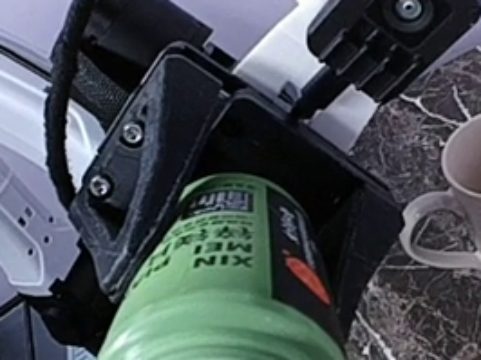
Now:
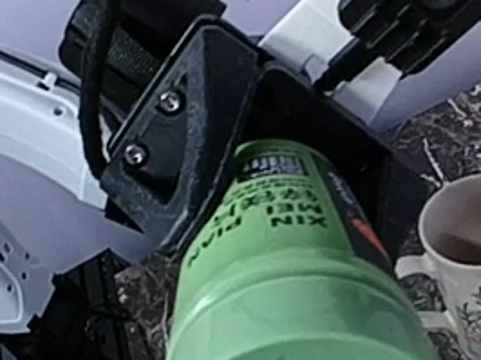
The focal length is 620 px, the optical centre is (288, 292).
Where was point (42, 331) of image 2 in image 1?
[65, 296]
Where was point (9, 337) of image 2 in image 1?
[34, 299]
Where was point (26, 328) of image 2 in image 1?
[48, 291]
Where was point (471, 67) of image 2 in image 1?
out of view
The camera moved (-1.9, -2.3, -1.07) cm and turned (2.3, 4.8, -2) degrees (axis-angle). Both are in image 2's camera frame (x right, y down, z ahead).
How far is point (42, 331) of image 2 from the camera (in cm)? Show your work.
Match in image 1: (65, 296)
Lens distortion: too large to triangulate
Depth by eye ≈ 50.6 cm
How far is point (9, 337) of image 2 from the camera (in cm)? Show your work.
Match in image 1: (34, 299)
Lens distortion: too large to triangulate
Depth by eye ≈ 51.0 cm
